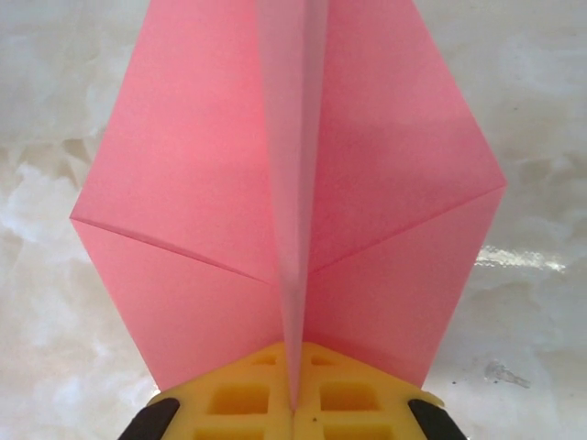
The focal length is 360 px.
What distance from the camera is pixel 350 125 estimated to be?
9.1 cm

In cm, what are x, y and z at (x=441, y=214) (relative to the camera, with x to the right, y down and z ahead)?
(3.7, -0.2, 8.9)

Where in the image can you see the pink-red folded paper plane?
[293,183]

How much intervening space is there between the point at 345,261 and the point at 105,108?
0.113 metres

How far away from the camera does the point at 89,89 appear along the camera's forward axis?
0.463ft

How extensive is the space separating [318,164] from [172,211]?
0.127 feet

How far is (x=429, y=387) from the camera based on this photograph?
122 mm

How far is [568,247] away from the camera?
116 mm

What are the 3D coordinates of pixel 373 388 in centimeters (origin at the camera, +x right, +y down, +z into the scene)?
(1.5, 3.1, 6.8)

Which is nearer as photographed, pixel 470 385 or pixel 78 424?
pixel 470 385

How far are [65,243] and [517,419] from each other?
17.6 cm

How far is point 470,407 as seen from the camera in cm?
12.0

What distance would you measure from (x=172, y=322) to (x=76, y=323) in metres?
0.072

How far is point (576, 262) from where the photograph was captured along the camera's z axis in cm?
11.5

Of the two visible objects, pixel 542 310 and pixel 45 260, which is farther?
pixel 45 260

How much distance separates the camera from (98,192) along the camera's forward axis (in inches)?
3.64

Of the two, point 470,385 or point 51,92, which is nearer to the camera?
point 470,385

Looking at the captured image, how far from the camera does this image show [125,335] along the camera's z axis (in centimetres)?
13.8
